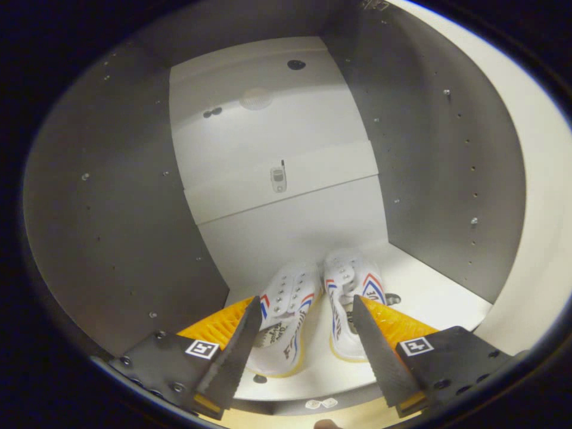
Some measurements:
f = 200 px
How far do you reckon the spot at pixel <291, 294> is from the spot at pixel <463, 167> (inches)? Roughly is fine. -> about 11 in
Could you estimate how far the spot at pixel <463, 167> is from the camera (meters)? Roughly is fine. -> about 0.13 m
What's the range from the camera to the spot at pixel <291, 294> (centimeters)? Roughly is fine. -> about 24 cm
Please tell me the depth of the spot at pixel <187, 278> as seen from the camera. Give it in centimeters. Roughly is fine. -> about 23 cm
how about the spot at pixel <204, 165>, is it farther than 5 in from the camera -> yes
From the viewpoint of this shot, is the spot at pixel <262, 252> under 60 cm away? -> yes
